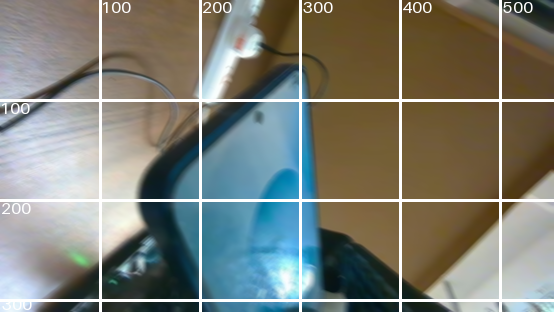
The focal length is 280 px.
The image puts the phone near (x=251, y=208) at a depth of 95 millimeters.
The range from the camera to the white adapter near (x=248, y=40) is 431 millimeters.
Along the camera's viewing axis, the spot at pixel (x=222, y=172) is 77 millimeters out.
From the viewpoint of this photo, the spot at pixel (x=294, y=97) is 127 millimeters away.
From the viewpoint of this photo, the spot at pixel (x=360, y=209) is 878 millimeters away.
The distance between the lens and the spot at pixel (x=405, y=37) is 724 millimeters.
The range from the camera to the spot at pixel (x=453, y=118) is 739 millimeters.
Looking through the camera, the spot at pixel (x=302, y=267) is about 150 millimeters away.
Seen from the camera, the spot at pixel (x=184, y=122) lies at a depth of 515 millimeters.
